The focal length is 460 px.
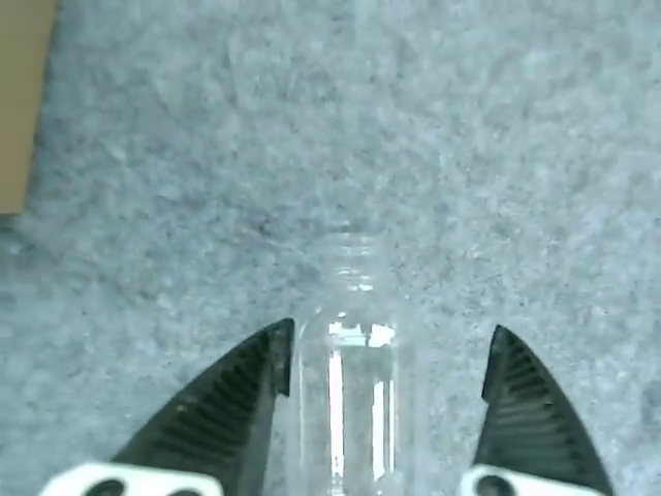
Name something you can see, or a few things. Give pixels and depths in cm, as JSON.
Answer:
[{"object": "uncapped bottle", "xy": [356, 362], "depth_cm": 15.3}]

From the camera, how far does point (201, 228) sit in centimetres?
14.2

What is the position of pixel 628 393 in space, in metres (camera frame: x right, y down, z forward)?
(0.105, 0.053, 0.170)

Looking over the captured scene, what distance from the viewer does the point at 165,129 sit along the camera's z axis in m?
0.137

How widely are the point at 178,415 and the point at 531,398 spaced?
0.070 meters

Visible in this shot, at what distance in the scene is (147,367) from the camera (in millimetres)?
143

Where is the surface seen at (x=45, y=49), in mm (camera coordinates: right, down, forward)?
(-82, -55, 129)

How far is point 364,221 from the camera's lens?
14.9 cm

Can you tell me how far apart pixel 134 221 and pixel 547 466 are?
0.121m

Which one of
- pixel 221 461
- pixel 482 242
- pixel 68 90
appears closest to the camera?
pixel 221 461

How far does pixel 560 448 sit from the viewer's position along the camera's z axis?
0.273ft

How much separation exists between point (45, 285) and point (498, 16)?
0.161 m

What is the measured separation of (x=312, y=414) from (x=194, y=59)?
0.116 meters

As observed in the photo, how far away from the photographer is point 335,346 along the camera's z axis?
0.497 ft

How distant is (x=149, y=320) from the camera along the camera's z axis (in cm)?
14.2

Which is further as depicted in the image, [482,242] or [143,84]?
[482,242]

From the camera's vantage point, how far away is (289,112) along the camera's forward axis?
14.2 centimetres

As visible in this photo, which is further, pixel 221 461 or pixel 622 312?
pixel 622 312
